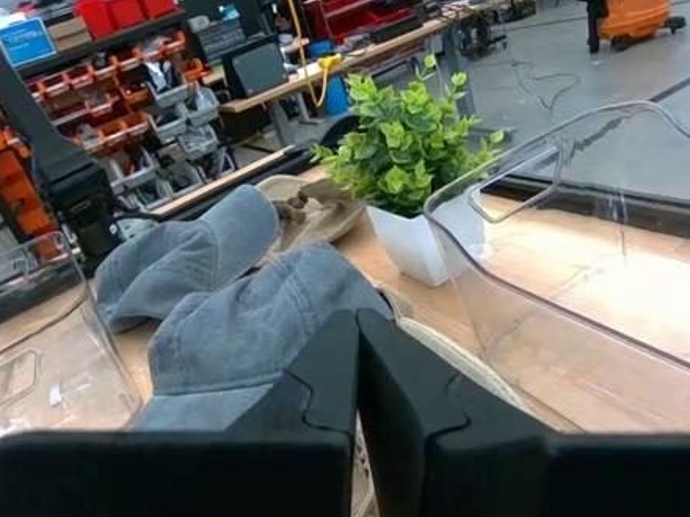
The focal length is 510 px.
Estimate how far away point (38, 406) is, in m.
0.45
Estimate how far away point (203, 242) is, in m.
0.50
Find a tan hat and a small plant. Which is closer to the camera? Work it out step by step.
Tan hat: pixel (320, 210), depth ≈ 56.2 cm
Small plant: pixel (400, 155), depth ≈ 34.7 cm
Comparison: 34.7 < 56.2
Answer: small plant
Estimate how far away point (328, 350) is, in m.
0.08
